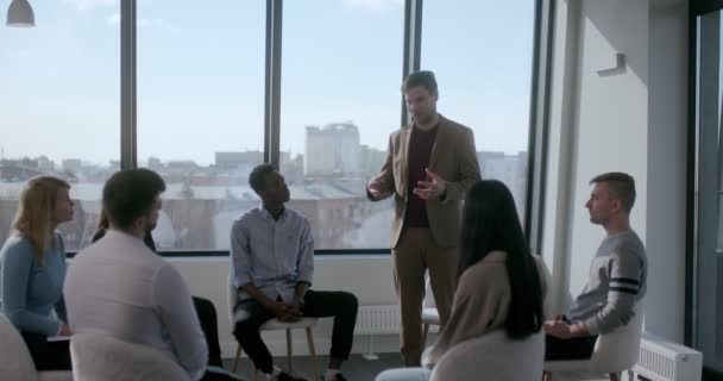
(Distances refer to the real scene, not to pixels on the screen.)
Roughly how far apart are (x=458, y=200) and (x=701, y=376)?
165 cm

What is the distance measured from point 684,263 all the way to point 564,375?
3.22ft

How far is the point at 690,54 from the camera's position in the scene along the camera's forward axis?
3793mm

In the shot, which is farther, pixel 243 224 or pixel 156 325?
pixel 243 224

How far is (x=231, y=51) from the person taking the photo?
441 cm

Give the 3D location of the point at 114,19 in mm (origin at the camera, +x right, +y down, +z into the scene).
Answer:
(-1571, -1087, 4242)

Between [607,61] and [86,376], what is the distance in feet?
11.5

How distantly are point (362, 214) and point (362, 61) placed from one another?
1.07 meters

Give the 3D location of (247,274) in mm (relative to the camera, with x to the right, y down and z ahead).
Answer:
(-640, 472, 3754)

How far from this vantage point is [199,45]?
4.38 meters

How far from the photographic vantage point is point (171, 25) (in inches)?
170

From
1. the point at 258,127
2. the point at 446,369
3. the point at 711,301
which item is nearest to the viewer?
the point at 446,369

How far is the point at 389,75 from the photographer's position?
4648mm

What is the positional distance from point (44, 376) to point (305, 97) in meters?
2.56

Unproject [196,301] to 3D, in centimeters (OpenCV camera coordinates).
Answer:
(-89, 60, 362)

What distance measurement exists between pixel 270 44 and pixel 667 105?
2.49 metres

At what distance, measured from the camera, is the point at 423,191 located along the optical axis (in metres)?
3.14

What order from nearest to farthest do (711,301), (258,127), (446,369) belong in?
(446,369)
(711,301)
(258,127)

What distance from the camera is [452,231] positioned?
341 centimetres

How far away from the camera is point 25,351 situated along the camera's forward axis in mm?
2260

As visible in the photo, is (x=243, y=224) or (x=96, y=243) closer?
(x=96, y=243)

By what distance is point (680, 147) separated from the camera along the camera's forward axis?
3.83 m

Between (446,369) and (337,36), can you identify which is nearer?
(446,369)
